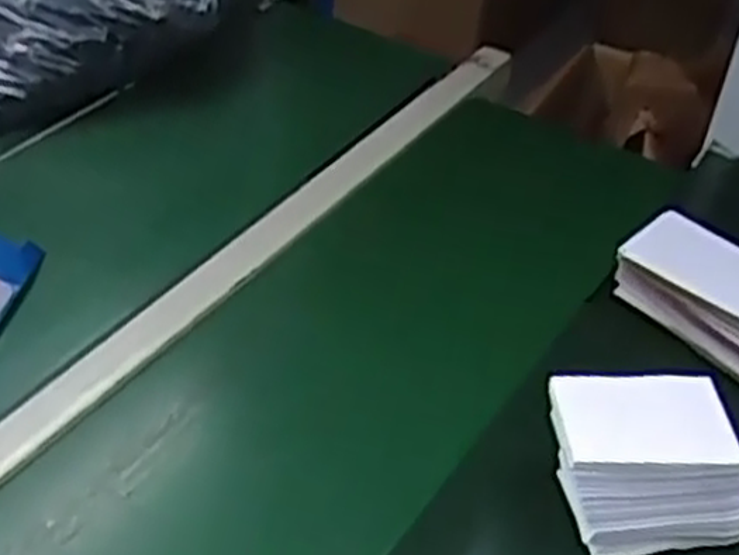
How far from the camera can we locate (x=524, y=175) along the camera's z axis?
1.087 m

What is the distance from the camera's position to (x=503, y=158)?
1.079 metres

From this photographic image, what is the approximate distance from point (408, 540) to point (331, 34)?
0.691m

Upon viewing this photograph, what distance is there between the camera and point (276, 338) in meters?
0.879

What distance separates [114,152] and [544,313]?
19.26 inches

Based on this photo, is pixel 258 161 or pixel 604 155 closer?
pixel 604 155

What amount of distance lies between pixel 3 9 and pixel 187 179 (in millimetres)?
291

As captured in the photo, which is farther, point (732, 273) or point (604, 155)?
point (604, 155)

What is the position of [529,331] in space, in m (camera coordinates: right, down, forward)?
(0.172, 0.058, 1.125)

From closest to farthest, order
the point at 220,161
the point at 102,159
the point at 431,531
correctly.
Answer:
the point at 431,531 → the point at 102,159 → the point at 220,161

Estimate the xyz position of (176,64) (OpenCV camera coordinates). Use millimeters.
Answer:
(-199, -220, 1064)

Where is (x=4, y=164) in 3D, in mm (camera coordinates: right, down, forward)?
(-342, -106, 966)

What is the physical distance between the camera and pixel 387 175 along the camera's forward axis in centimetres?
100.4

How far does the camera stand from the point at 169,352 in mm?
784

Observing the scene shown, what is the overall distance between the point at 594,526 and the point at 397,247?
0.421 m

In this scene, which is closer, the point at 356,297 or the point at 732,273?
the point at 732,273

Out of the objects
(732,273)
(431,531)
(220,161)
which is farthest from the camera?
(220,161)

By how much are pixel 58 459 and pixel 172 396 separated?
0.100 m

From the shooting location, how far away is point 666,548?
0.700 metres

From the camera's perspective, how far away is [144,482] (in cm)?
72.2

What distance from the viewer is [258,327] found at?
862 millimetres

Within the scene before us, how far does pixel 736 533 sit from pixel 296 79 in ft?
2.375

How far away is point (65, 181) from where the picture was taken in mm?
1054
